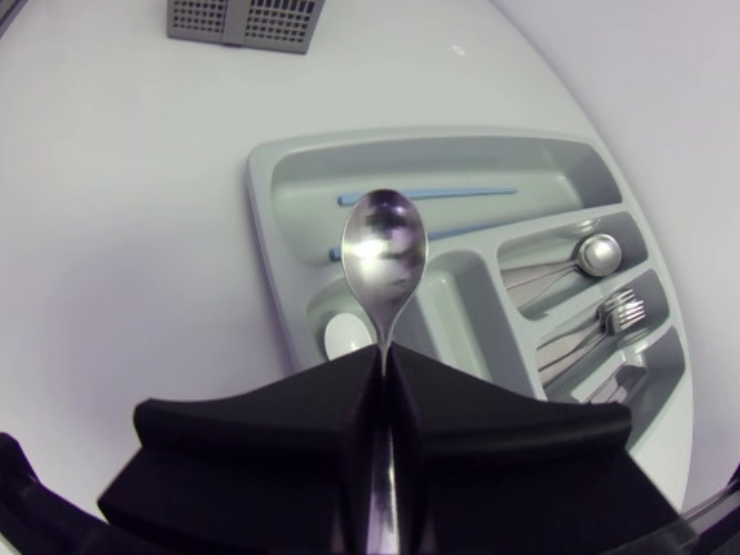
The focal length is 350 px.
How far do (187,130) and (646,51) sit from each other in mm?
649

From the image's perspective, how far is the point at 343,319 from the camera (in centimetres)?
18.8

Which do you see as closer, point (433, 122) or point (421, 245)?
point (421, 245)

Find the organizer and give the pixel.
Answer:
(272, 201)

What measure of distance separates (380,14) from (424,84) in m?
0.144

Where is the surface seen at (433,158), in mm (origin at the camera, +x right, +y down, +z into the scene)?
(47, -89, 246)

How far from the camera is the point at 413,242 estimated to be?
10.7 centimetres

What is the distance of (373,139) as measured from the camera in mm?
209

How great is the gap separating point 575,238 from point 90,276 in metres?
0.397

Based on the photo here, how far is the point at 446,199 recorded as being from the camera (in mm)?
268

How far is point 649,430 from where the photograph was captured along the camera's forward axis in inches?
7.83

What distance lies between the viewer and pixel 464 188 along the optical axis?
27.7cm

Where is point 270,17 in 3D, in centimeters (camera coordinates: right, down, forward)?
(-8.8, -21.8, 22.9)

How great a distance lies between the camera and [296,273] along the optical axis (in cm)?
17.1

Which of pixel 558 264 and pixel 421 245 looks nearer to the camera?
pixel 421 245

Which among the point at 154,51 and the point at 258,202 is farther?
the point at 154,51

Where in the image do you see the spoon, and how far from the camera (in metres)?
(384, 255), 0.106 metres

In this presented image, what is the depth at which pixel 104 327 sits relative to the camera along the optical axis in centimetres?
15.3

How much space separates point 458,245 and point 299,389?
0.504ft
